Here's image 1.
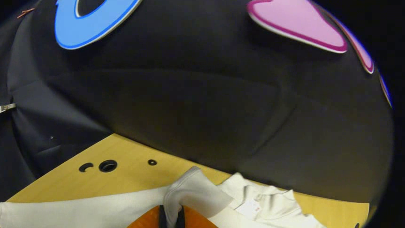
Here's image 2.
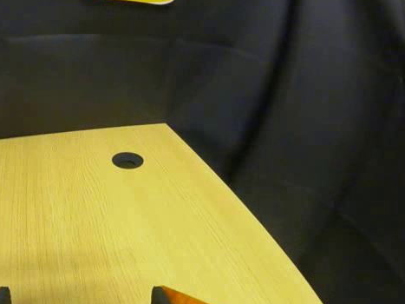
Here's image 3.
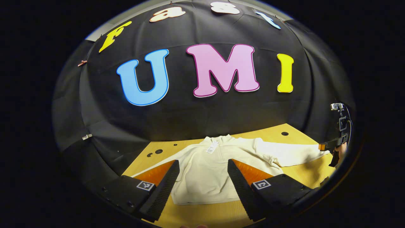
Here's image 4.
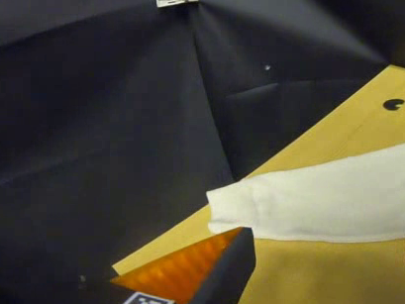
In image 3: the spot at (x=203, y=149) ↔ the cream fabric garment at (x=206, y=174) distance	17 centimeters
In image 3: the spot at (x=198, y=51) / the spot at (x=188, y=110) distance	35 centimeters
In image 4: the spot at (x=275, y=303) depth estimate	31 centimeters
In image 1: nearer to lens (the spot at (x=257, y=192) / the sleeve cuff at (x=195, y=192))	the sleeve cuff at (x=195, y=192)
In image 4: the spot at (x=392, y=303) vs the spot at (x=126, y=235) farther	the spot at (x=126, y=235)
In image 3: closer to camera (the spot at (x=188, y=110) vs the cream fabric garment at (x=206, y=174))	the cream fabric garment at (x=206, y=174)
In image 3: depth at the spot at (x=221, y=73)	42 centimeters
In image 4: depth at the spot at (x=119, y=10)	63 centimeters
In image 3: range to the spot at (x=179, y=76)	44 centimeters
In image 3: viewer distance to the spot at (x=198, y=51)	37 centimeters
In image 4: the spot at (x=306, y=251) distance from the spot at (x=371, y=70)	54 centimeters
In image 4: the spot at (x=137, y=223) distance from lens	88 centimeters
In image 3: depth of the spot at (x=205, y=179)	32 centimeters
